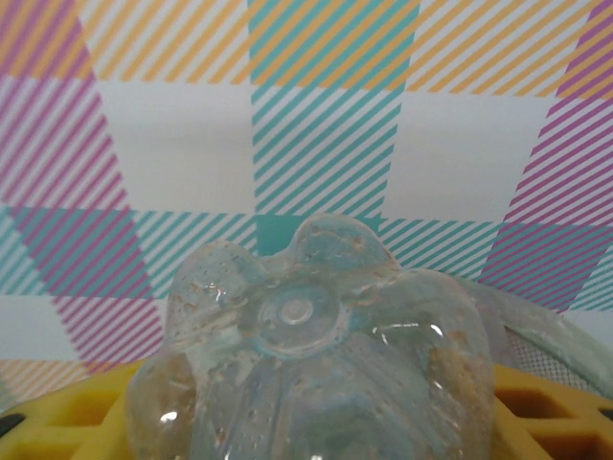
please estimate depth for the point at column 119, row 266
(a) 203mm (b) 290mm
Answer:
(b) 290mm
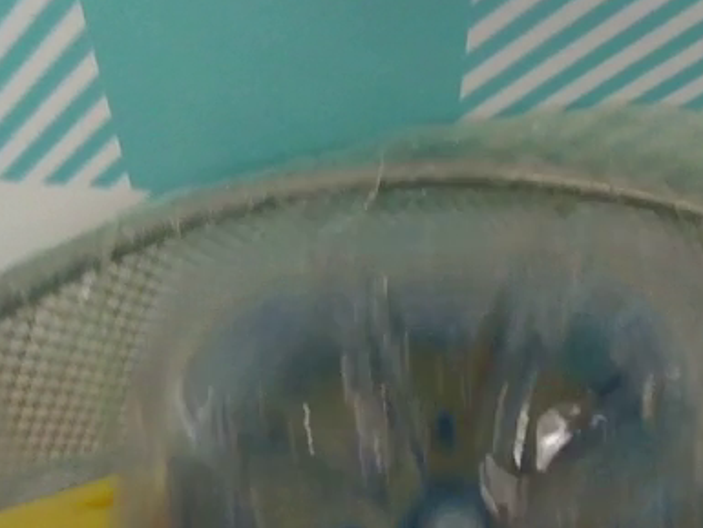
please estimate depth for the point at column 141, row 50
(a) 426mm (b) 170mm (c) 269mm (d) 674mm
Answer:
(b) 170mm
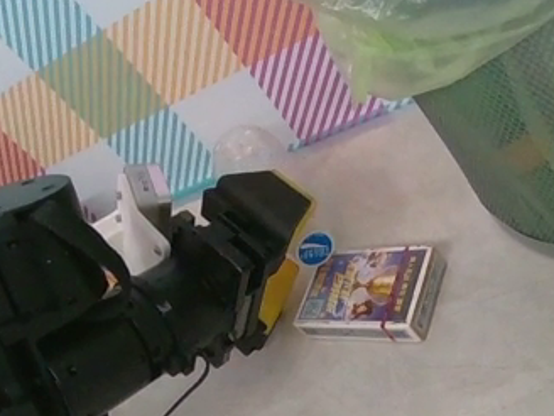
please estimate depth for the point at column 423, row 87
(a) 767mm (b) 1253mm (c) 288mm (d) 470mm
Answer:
(c) 288mm
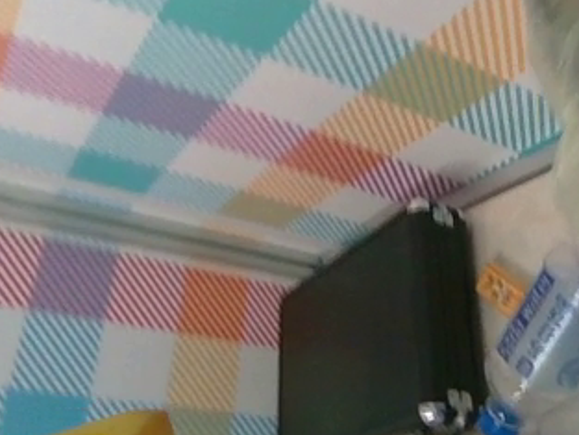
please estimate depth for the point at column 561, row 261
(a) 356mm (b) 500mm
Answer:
(b) 500mm
